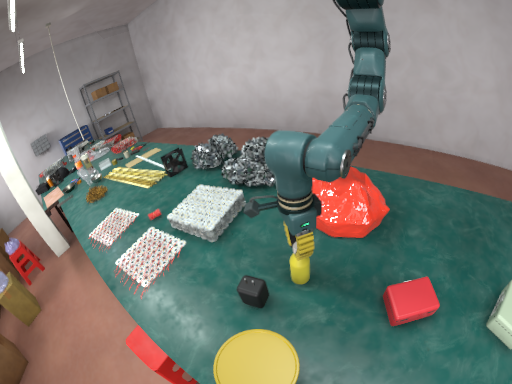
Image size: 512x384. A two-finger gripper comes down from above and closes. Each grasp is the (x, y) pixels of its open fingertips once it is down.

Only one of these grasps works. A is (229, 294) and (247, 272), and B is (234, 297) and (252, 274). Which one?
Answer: B

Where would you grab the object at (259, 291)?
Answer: [[239, 279], [269, 288]]

